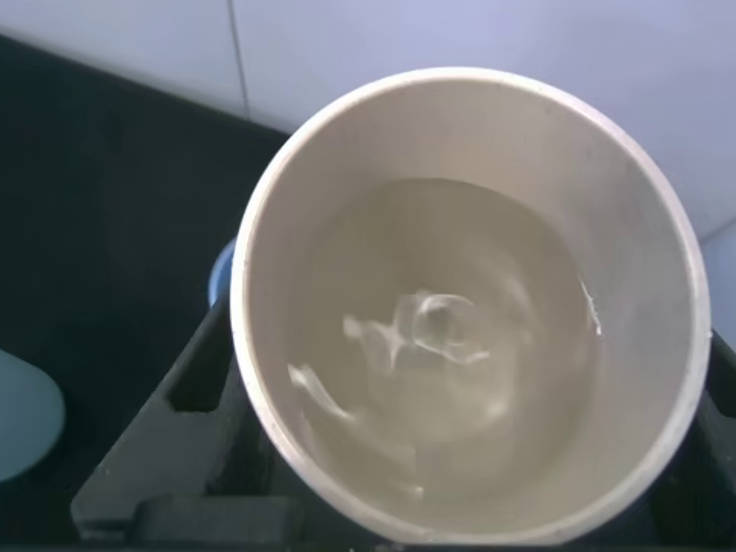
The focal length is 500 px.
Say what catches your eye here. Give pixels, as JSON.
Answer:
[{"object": "blue cup", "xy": [220, 275]}]

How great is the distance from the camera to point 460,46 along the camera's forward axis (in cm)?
34.1

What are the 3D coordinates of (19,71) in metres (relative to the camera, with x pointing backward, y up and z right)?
(-0.410, 0.159, -0.269)

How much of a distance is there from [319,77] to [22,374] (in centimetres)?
28.1

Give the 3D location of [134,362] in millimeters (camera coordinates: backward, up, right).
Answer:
(-330, -55, -148)

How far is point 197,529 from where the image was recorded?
6.2 cm

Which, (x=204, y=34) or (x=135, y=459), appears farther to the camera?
(x=204, y=34)

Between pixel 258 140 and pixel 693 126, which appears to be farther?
pixel 258 140

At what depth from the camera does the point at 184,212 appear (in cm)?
37.6

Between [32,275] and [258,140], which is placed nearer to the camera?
[32,275]

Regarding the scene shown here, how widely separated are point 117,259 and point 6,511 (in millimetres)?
159

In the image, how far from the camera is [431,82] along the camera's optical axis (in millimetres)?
86

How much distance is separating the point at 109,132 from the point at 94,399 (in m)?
0.202

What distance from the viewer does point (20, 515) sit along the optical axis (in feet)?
0.961

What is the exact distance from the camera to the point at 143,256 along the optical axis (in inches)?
14.11

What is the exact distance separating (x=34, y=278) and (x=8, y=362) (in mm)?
93

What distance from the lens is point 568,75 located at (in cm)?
33.2

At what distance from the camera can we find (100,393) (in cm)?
32.0
